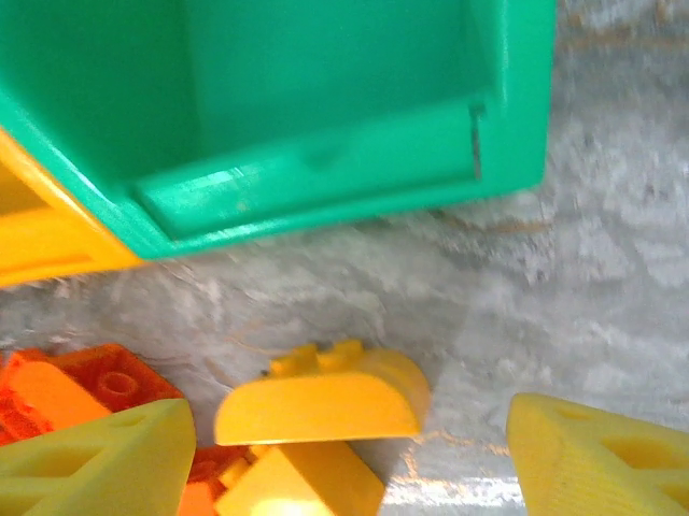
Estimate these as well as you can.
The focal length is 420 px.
Measured from the camera, the yellow lego at pixel (309, 478) is 12.2 centimetres away.
The actual length of the yellow-orange lego at pixel (348, 392) is close to 6.3 centimetres.
The yellow-orange lego at pixel (348, 392) is roughly 2.5 centimetres across.
